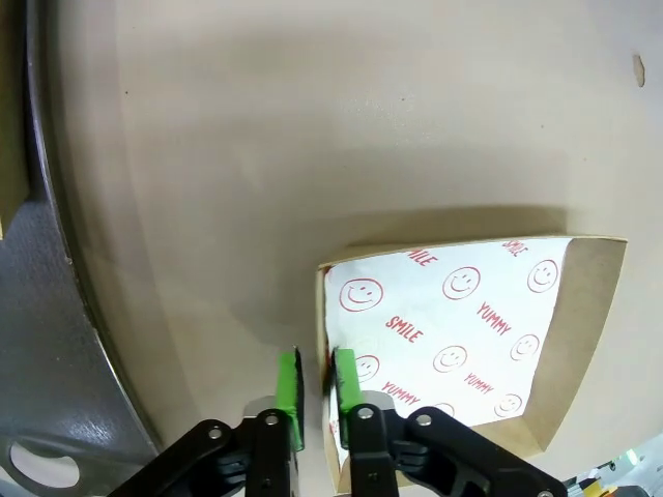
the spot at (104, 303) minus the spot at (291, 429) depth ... 62 millimetres
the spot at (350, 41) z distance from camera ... 121 millimetres
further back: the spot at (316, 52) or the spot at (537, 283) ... the spot at (537, 283)
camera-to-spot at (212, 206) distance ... 144 millimetres
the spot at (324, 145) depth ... 137 millimetres
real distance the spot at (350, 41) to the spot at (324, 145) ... 41 millimetres
